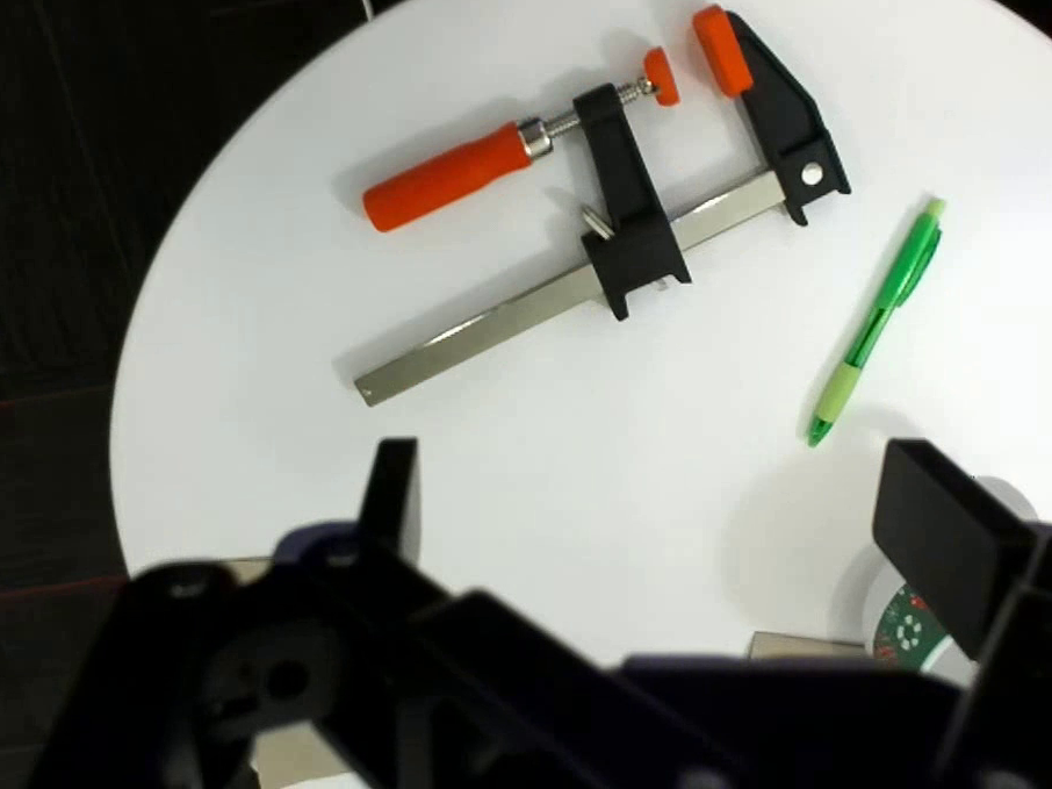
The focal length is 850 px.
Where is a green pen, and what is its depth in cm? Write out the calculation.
Location: (915, 252)
Endpoints: (812, 445), (943, 202)
Apparent size = √((943 − 812)² + (445 − 202)²) = 276 px
Actual size ≈ 13.4 cm
Depth = focal length × actual size ÷ apparent size = 850 × 13.4 ÷ 276 = 41.3 cm
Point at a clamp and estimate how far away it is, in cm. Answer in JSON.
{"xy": [801, 177], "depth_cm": 38.6}
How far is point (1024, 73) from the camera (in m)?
0.381
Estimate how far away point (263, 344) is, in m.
0.438
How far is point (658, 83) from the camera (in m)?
0.374
